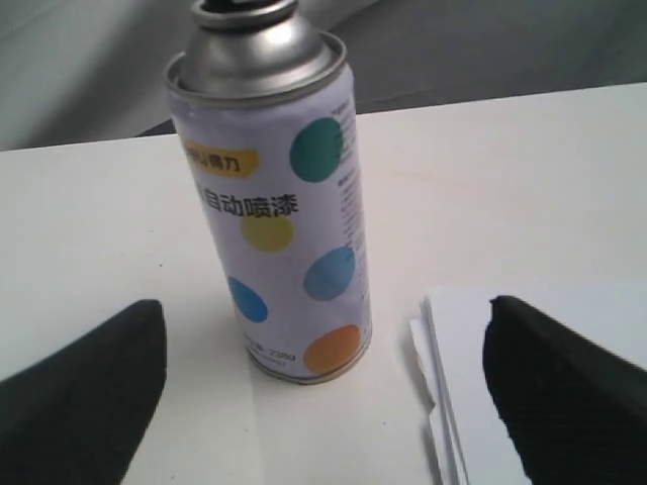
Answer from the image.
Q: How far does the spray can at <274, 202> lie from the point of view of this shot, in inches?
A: About 6.0 inches from the camera.
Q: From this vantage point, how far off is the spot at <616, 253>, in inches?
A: Roughly 10.0 inches from the viewpoint.
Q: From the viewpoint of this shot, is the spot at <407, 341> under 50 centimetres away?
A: yes
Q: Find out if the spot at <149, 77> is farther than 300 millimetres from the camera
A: yes
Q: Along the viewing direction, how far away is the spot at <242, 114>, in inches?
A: Approximately 5.3 inches.
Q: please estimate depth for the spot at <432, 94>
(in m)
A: Roughly 0.688 metres from the viewpoint.
